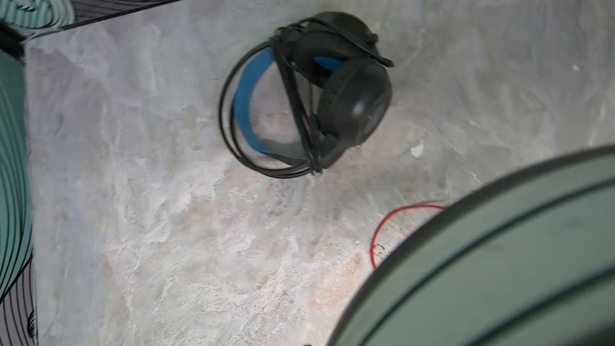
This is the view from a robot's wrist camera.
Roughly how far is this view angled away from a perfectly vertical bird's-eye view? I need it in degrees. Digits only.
16
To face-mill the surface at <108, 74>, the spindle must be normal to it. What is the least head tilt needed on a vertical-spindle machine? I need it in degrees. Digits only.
0
